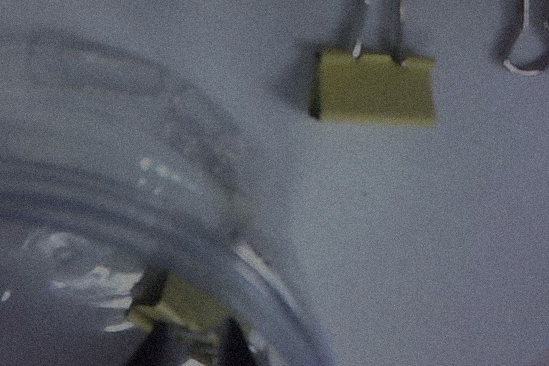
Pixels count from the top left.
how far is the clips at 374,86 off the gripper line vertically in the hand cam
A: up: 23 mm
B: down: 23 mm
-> A
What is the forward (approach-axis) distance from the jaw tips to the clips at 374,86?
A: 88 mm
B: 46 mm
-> B
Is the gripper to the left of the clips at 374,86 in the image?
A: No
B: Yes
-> B
